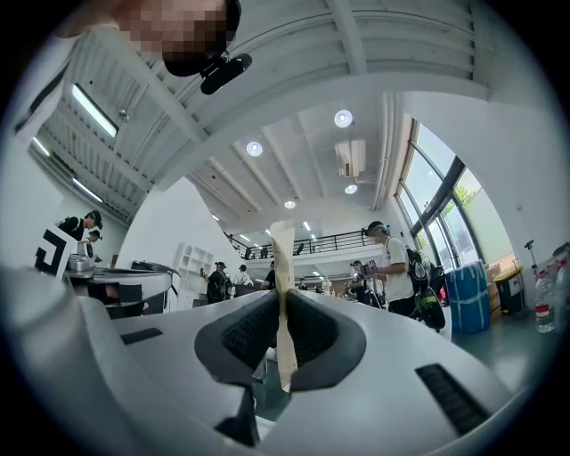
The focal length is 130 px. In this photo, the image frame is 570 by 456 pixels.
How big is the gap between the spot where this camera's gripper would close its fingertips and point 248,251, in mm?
8239

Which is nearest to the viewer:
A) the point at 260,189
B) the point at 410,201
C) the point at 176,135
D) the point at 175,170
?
the point at 176,135

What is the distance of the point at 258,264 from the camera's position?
23.456ft

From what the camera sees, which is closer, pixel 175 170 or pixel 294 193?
pixel 175 170

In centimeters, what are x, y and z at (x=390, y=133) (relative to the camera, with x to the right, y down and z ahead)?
(301.3, -263.2, 280.9)

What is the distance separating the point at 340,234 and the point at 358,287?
3.382 meters

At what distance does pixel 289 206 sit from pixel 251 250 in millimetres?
3961

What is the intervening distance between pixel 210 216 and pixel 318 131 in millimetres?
4673

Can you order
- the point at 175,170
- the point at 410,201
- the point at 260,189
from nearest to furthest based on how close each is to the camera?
the point at 175,170, the point at 410,201, the point at 260,189

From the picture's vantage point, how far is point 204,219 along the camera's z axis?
376.6 centimetres

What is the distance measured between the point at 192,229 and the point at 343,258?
5505 millimetres

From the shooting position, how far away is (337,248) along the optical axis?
18.566 feet

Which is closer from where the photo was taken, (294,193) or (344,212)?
(344,212)

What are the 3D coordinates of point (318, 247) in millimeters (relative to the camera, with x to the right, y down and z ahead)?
(1562, 1033, 6161)

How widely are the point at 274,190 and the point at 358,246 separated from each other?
195.02 inches

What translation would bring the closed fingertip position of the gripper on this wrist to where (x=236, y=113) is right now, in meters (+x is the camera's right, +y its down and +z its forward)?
(-0.540, -1.311, 1.106)

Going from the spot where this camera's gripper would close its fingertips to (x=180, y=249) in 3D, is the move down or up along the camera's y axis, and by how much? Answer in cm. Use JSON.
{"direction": "down", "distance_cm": 56.0}

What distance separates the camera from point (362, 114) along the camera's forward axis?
3.176 metres

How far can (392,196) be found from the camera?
4750mm

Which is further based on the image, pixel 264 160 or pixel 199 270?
pixel 264 160

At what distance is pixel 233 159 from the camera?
5.485 metres

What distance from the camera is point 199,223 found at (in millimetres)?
3528

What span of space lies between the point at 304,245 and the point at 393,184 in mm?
4771

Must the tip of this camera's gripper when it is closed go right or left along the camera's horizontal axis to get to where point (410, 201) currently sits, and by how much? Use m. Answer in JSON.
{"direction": "right", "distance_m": 4.514}

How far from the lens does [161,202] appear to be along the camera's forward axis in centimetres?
225.7

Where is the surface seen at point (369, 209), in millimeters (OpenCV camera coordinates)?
(4025, -737, 5823)

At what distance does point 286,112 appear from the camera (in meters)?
1.056
